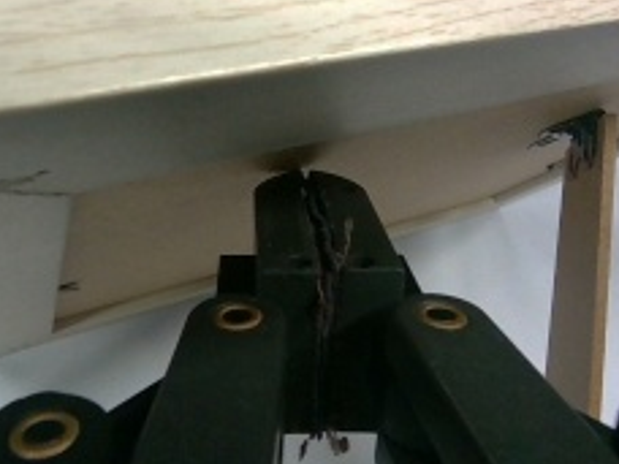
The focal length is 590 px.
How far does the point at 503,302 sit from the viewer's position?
0.28m

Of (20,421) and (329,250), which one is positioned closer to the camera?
(20,421)

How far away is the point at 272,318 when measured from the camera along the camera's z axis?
0.238ft

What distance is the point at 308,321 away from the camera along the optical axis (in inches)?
3.22

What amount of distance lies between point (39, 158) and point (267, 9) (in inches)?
1.33

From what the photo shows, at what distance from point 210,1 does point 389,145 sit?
0.07m

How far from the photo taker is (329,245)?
0.09 meters

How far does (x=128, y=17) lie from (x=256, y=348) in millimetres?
40

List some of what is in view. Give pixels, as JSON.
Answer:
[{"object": "leg", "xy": [582, 272]}]

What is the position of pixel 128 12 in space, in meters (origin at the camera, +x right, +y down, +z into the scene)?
(-0.021, -0.025, 0.064)

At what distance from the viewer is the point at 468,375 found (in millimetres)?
65

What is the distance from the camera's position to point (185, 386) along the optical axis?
0.199 ft

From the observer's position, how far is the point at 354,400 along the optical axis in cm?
8.5

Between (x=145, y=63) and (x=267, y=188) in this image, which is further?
(x=267, y=188)

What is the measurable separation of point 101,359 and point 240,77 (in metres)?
0.17

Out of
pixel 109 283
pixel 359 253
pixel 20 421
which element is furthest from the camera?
pixel 109 283

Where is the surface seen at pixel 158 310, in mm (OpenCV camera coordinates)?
(-60, 31, 232)

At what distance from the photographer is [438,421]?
6.3 centimetres
